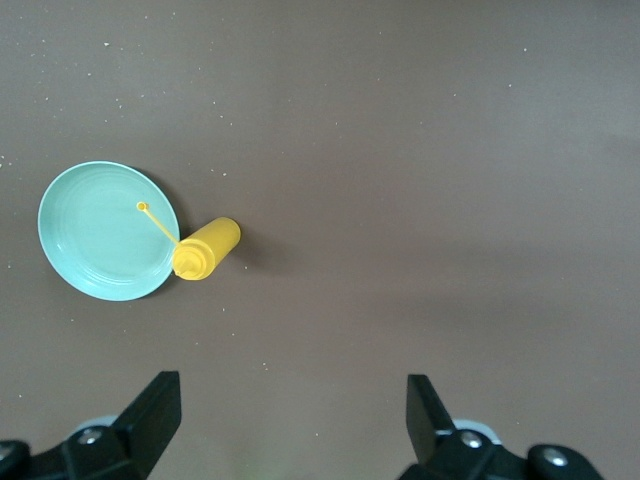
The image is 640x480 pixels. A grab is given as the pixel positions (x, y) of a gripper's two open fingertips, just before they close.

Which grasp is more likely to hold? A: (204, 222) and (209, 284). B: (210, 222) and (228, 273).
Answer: A

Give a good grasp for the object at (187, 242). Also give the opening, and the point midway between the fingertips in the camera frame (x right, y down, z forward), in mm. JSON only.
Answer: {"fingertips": [[172, 223], [218, 278]], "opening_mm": 80, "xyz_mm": [-144, 11, 437]}

